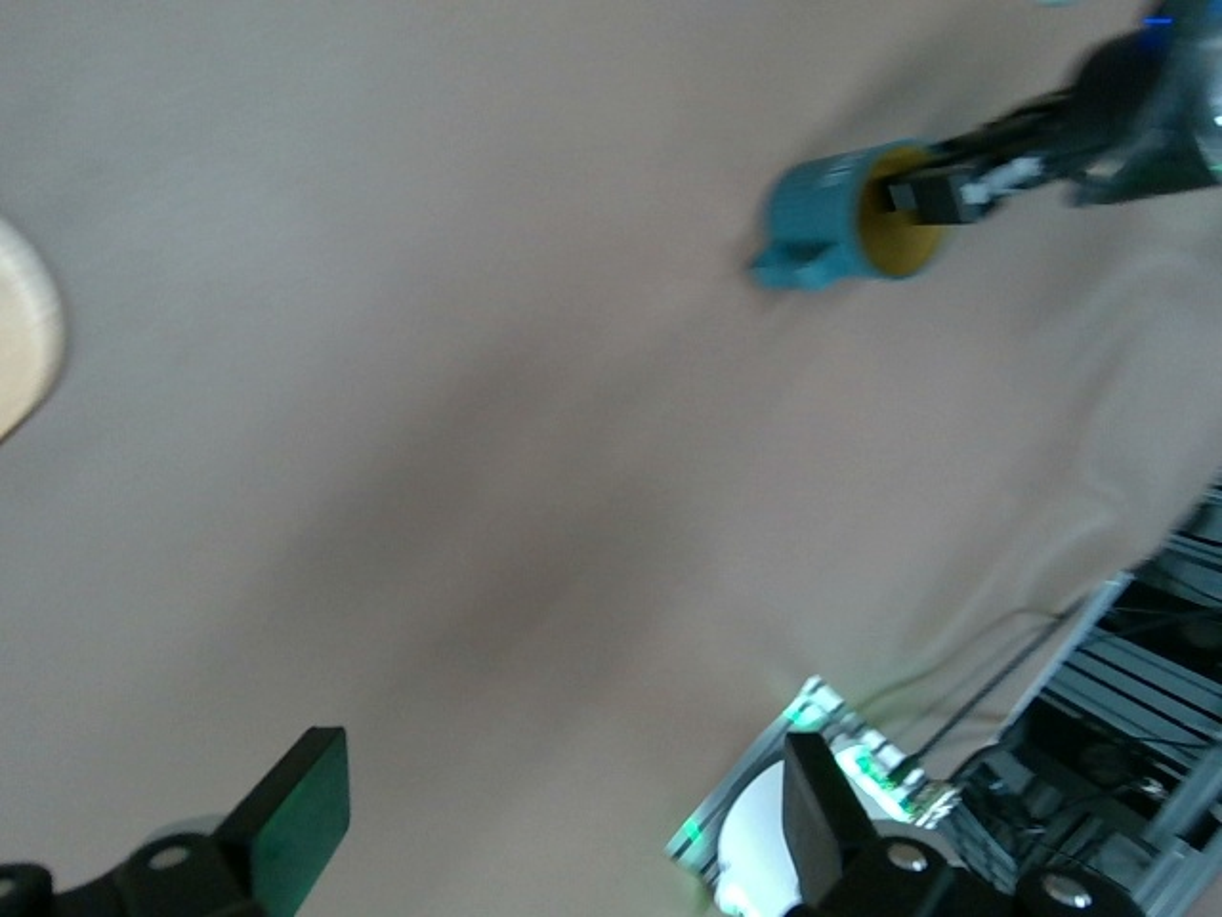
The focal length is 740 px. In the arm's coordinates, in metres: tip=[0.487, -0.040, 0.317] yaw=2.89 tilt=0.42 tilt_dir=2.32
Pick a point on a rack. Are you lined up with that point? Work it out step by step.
Rack: pixel (21, 354)
Going straight down, the gripper lands at: (410, 420)
Error right in the picture ≈ -0.186 m
Error up in the picture ≈ 0.056 m
Picture right, in the arm's axes = (cos(yaw), sin(yaw)) = (cos(2.89), sin(2.89)) = (-0.969, 0.249)
Picture up, in the arm's axes = (-sin(yaw), cos(yaw)) = (-0.249, -0.969)
Move = error right × picture right + error up × picture up = -0.186 × (-0.969, 0.249) + 0.056 × (-0.249, -0.969) = (0.166, -0.101) m
Goal = tip + move = (0.487, -0.040) + (0.166, -0.101) = (0.653, -0.141) m
Distance to move = √(0.166² + (-0.101)²) = 0.194 m
Lined up (within 0.02 m)? 0.194 ≥ 0.02, so no
